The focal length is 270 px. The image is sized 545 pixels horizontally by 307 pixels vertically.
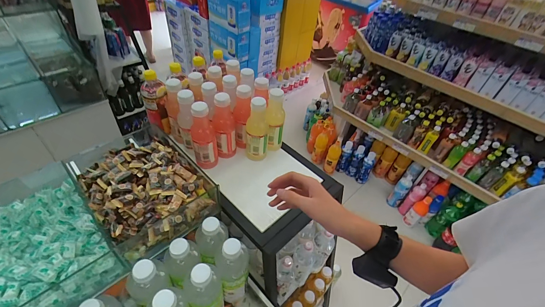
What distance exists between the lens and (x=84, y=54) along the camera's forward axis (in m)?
1.700

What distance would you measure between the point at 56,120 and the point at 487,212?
2.002 m

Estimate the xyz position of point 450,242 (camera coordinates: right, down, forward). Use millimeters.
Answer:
(1047, 520, 1559)

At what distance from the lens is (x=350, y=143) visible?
1.945m

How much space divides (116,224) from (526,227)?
67.5 centimetres

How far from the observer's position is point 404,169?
1.829 meters

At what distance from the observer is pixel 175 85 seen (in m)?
0.733

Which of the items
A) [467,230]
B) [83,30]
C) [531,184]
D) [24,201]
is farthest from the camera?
[83,30]

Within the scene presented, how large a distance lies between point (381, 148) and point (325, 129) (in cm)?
40.9

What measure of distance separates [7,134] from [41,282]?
4.933ft

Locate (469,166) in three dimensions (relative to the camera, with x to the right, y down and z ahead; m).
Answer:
(1.050, 0.071, 1.415)

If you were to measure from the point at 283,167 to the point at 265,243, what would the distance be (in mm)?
251

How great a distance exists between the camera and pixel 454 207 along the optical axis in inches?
62.42

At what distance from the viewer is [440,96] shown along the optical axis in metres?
1.569

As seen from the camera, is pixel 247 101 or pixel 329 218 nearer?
pixel 329 218

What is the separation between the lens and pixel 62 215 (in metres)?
0.596

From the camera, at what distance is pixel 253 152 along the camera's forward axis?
0.775 meters

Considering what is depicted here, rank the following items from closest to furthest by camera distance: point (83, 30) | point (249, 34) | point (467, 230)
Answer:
point (467, 230)
point (83, 30)
point (249, 34)

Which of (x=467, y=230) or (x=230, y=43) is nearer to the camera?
(x=467, y=230)

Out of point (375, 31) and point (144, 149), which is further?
point (375, 31)

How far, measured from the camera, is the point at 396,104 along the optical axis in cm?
164.2

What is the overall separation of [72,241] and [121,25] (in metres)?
1.834

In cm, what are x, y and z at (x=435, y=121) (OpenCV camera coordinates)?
(93.0, -18.1, 151.2)
